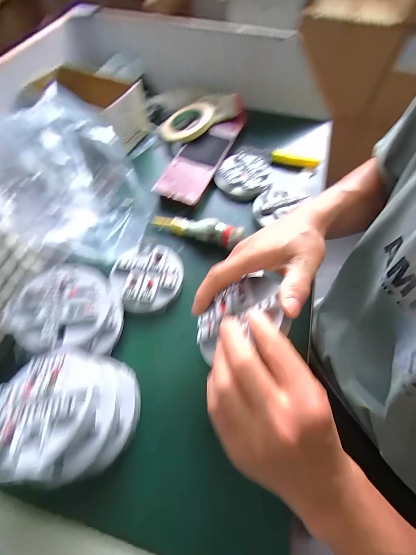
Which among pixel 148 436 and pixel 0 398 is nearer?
pixel 0 398

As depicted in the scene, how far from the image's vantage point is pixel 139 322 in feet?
1.288

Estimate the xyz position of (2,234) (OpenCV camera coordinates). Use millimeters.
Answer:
(-235, -49, 288)

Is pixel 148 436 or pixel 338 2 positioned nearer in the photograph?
pixel 148 436

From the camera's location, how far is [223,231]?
0.395 metres

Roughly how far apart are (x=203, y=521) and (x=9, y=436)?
0.716ft

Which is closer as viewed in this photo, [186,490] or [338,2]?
[186,490]

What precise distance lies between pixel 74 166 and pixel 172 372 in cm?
37.0

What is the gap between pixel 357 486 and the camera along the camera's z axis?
0.194m

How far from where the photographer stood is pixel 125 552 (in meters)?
0.240

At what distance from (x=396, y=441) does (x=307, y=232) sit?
233mm

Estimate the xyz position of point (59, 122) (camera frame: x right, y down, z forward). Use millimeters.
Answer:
(-208, -218, 354)

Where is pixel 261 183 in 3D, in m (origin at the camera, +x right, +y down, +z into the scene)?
(0.096, -0.170, 0.456)

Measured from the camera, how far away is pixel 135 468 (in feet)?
1.020

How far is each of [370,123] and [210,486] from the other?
5.226 feet

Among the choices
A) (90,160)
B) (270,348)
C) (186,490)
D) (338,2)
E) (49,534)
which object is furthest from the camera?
(338,2)

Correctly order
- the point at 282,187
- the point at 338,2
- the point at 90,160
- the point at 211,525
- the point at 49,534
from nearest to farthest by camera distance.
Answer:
the point at 49,534 → the point at 211,525 → the point at 90,160 → the point at 282,187 → the point at 338,2

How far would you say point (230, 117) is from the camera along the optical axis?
21.18 inches

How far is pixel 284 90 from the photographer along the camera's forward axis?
0.687 metres

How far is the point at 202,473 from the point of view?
0.317m

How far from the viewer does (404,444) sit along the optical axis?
0.250 metres

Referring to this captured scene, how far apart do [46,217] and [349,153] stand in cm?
148.1

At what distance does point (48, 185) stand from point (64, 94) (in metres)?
0.151
